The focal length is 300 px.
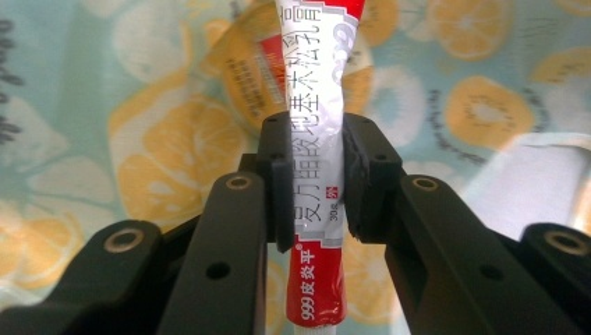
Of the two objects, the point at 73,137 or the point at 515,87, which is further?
the point at 515,87

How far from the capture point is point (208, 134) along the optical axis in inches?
5.90

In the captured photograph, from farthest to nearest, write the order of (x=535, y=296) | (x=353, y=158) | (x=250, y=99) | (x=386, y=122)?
(x=386, y=122) > (x=250, y=99) > (x=353, y=158) > (x=535, y=296)

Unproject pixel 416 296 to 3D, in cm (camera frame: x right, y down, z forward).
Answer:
(2.8, 3.0, 7.0)

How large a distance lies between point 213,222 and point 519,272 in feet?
0.190

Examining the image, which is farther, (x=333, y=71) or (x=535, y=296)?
(x=333, y=71)

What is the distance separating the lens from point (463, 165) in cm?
15.6

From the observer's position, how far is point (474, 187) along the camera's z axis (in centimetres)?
15.1

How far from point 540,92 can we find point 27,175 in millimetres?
264

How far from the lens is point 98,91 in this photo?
147 millimetres

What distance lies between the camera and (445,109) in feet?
0.542

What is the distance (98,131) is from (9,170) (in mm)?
40

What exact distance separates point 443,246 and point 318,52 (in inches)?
2.47

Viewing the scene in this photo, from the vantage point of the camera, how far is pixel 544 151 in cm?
16.9

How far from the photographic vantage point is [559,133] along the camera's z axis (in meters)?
0.167

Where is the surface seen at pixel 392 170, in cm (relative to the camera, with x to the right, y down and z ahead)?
(2.5, 0.1, 7.9)

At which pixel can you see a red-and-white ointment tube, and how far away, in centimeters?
(315, 131), 9.1 centimeters

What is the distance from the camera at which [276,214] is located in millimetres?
82
